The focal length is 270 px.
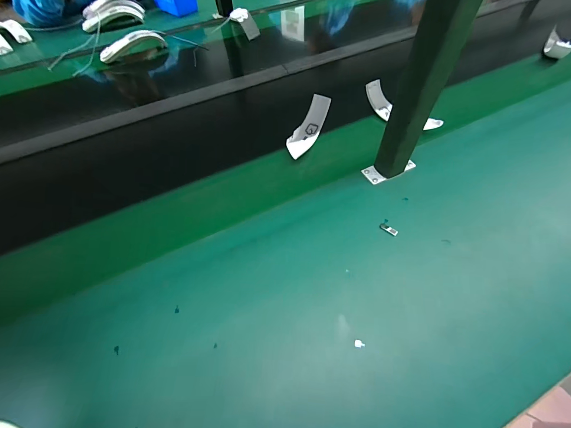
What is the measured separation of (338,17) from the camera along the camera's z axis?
1.63 m

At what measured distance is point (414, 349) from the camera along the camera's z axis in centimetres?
35.2

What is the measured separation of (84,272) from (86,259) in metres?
0.03

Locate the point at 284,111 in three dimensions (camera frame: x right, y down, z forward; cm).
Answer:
(-0.2, -38.5, 101.2)

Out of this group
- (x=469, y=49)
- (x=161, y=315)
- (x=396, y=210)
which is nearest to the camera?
(x=161, y=315)

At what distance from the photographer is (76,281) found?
40.4 cm

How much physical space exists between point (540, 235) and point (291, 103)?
2.676ft

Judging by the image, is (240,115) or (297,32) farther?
(297,32)

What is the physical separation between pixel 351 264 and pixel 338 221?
0.07 meters

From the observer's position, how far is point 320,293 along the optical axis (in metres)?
0.39

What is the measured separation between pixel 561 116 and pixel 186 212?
2.772ft

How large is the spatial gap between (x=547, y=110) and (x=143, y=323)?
0.91 metres

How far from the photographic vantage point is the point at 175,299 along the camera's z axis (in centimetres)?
38.7

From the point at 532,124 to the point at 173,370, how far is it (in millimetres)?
832

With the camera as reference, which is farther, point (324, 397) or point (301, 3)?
point (301, 3)

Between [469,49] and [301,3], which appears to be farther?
[469,49]

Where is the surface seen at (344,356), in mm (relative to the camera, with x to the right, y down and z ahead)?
(76, 183, 346)

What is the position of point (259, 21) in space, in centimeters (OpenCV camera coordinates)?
(-14.9, -111.1, 156.3)

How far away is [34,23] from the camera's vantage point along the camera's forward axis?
1001 mm

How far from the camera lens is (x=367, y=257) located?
416 mm

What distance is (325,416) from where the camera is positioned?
314 mm

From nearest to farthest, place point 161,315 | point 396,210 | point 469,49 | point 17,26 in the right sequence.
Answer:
1. point 161,315
2. point 396,210
3. point 17,26
4. point 469,49

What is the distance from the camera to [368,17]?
65.08 inches
